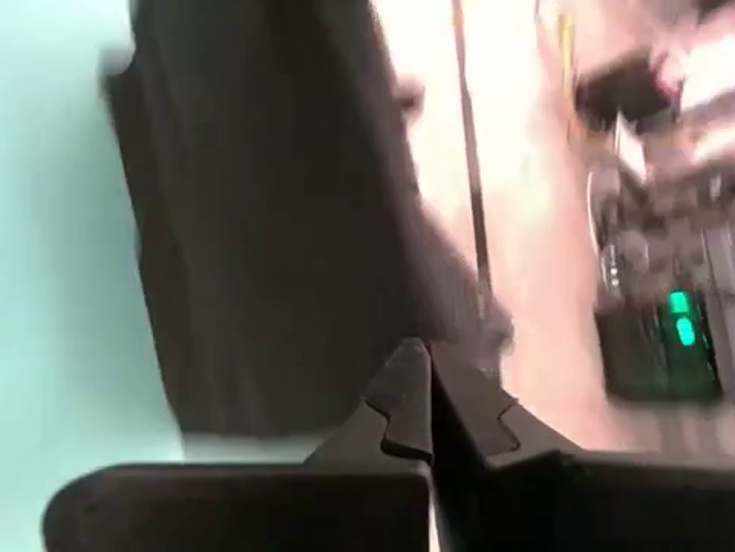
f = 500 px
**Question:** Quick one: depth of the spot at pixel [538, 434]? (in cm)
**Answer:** about 6.4 cm

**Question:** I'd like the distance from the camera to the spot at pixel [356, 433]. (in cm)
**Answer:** about 6.4 cm

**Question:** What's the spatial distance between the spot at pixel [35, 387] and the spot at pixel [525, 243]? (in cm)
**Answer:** about 197.3 cm

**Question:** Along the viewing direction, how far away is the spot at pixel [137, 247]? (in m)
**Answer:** about 0.282 m

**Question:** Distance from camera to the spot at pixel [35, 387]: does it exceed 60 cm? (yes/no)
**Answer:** no

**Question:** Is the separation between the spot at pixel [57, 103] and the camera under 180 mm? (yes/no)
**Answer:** no

